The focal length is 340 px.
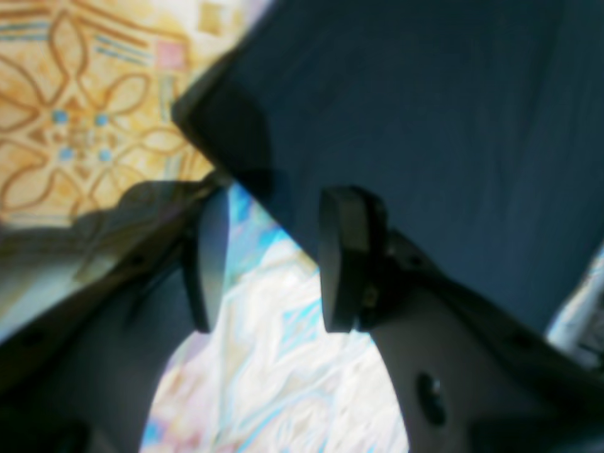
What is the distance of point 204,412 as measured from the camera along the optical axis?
0.139m

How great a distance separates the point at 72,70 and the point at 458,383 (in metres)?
0.107

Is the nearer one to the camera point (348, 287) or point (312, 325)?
point (348, 287)

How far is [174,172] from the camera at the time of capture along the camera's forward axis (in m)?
0.100

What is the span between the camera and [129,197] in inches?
3.71

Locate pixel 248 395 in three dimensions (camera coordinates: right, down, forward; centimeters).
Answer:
(-2.4, 7.7, 15.3)

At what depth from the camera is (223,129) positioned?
0.106 meters

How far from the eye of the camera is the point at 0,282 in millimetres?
80

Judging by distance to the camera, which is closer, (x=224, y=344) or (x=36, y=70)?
(x=36, y=70)

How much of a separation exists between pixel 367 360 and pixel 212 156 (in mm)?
164

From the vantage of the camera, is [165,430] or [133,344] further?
[165,430]

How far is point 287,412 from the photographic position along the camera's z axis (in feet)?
0.579

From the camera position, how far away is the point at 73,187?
0.278 ft

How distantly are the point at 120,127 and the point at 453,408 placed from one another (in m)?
0.101

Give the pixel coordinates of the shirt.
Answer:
(443,126)

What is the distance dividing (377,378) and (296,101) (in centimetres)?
18.8

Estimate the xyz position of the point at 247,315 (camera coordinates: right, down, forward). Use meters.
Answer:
(-0.022, 0.036, 0.137)

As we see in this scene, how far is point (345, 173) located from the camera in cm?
13.7
